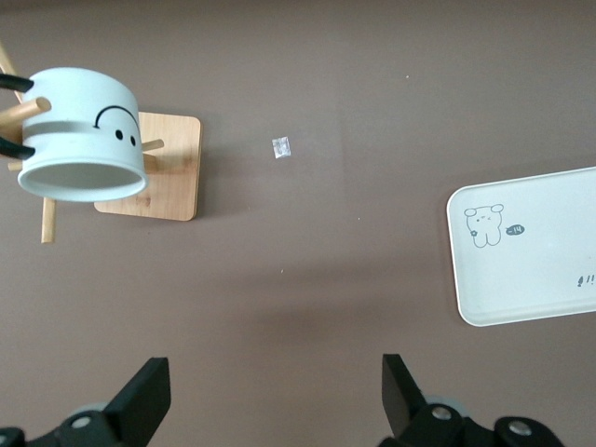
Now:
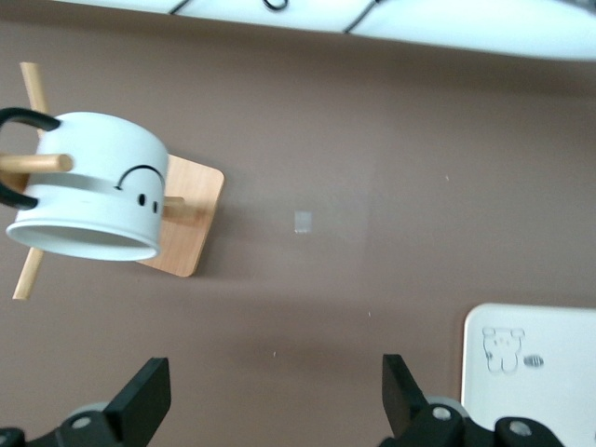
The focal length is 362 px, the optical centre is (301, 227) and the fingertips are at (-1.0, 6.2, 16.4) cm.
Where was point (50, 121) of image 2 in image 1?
[24, 82]
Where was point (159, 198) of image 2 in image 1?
[135, 134]
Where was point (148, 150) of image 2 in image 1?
[114, 92]
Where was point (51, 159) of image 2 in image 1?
[31, 104]
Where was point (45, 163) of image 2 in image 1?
[27, 109]
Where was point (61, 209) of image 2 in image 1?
[54, 151]
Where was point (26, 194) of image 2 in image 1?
[24, 145]
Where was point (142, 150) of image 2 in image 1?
[108, 93]
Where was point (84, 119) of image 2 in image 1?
[53, 75]
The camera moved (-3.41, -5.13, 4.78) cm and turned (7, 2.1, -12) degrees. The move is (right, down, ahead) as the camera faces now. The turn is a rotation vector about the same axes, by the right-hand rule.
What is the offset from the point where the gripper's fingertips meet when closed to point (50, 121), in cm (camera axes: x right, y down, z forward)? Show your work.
Match in image 1: (24, 82)
Lens distortion: small
Without the rotation = (24, 82) rotated by (-7, -2.1, 12) degrees = (48, 74)
Disparity in y = 74 - 121 = -47 px
Pixels from centre = 74 - 227 = -153 px
Depth = (focal length * move down - pixels from centre * move ahead) / disparity = (362 * (-5.13) - (-153) * 4.78) / (-47) = (-1857.06 - (-731.34)) / (-47) = -1125.72 / (-47) = 24.0 cm
Right of the camera: about -16.8 cm
Down from the camera: about -7.1 cm
From the fingertips = (right, down, depth) - fingertips = (-16.8, -7.1, 24.0) - (-1.0, 6.2, 16.4) = (-15.8, -13.3, 7.6) cm
Between the fingers? no
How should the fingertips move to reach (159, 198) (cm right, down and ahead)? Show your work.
Match in image 1: (135, 134)
Lens distortion: small
Without the rotation = (135, 134) rotated by (-7, -2.1, 12) degrees = (142, 145)
Disparity in y = 145 - 198 = -53 px
Pixels from centre = 145 - 227 = -82 px
Depth = (focal length * move down - pixels from centre * move ahead) / disparity = (362 * (-5.13) - (-82) * 4.78) / (-53) = (-1857.06 - (-391.96)) / (-53) = -1465.1 / (-53) = 27.6 cm
Right of the camera = (x - centre x) * depth / focal length = (159 - 301) * 27.6 / 362 = -10.8 cm
Down from the camera = (y - centre y) * depth / focal length = (198 - 227) * 27.6 / 362 = -2.2 cm
From the fingertips = (right, down, depth) - fingertips = (-10.8, -2.2, 27.6) - (-1.0, 6.2, 16.4) = (-9.8, -8.4, 11.2) cm
Between the fingers? no
